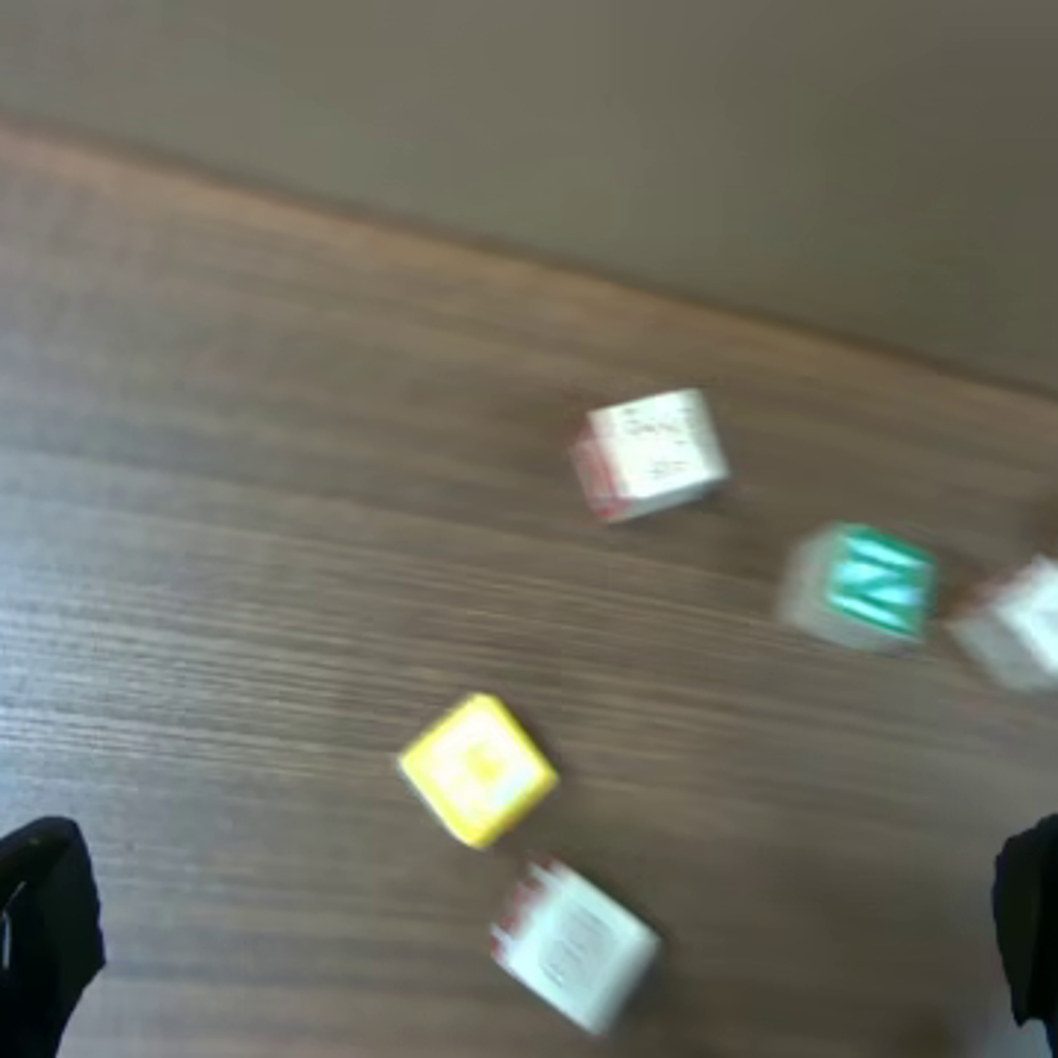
[request] Please state whether the white cube at pixel x=650, y=459 is down or up from the yellow cube at pixel x=474, y=765 in the image frame.
[reply] up
[request] width of the yellow cube at pixel x=474, y=765 more than 3 inches?
[reply] No.
[request] Which way along the image's horizontal axis does the yellow cube at pixel x=474, y=765 need to go to meet the white cube at pixel x=650, y=459? Reply with left or right.
[reply] right
